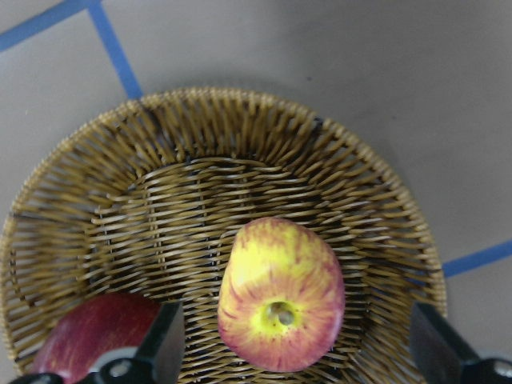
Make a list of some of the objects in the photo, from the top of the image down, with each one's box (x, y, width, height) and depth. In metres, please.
1. brown wicker basket: [0, 88, 446, 296], 0.230 m
2. red yellow apple: [218, 218, 127, 154], 0.172 m
3. dark red apple: [31, 293, 129, 91], 0.185 m

